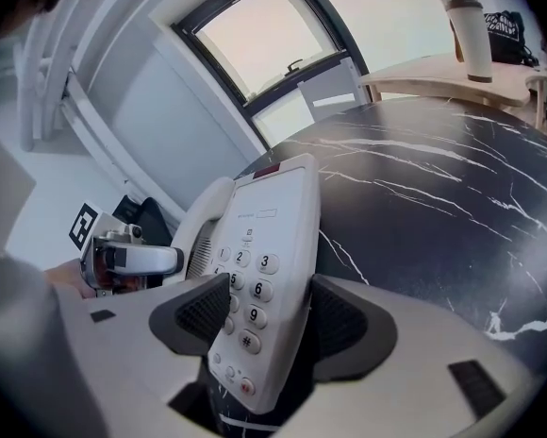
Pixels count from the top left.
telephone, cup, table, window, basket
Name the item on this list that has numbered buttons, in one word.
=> Telephone
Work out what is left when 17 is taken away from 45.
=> 28 is left.
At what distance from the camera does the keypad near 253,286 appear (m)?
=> approximately 0.098 m
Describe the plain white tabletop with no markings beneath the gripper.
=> It's actually black with white veins.
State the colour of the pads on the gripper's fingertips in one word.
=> Black
